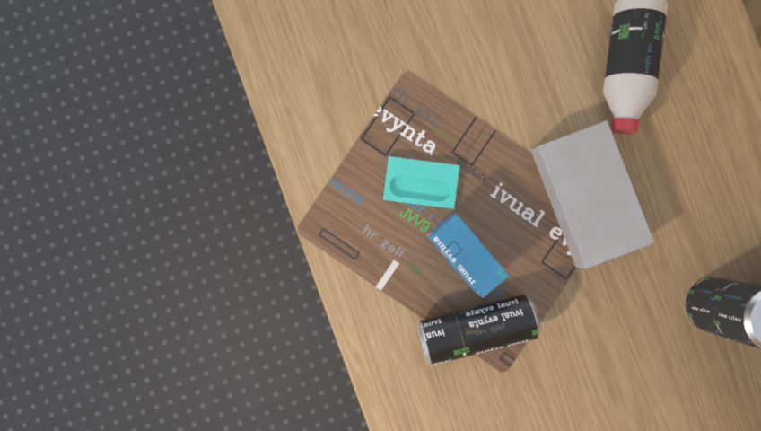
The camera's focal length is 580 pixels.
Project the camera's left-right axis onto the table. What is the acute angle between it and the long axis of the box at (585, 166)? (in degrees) 69
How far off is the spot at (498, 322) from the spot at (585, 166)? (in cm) 20
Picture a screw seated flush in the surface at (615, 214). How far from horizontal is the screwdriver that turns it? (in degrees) 90
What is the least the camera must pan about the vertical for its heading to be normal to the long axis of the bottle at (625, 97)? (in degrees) 82
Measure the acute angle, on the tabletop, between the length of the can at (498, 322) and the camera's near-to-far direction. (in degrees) 77
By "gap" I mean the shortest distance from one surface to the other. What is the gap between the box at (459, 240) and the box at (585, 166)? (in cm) 9
